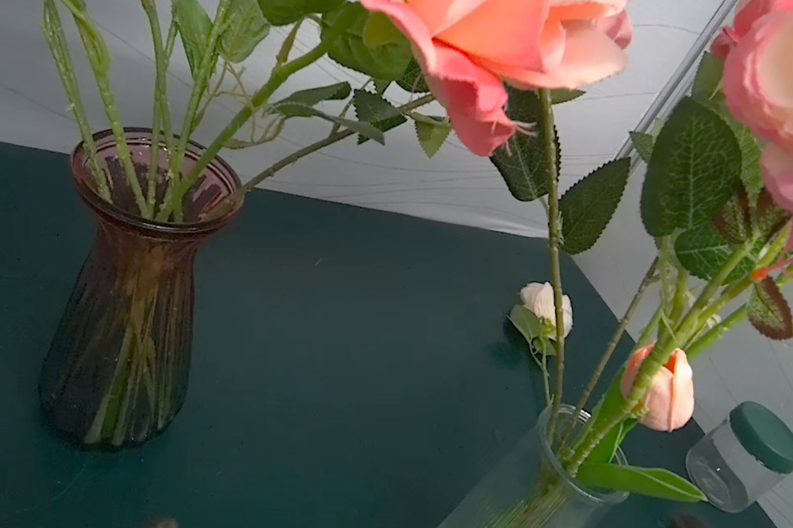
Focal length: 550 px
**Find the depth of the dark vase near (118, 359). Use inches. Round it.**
15

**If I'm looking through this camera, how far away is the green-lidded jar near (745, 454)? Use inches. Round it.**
26

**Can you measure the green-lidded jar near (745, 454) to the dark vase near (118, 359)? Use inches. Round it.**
27

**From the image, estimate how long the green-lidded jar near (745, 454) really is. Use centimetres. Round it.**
13

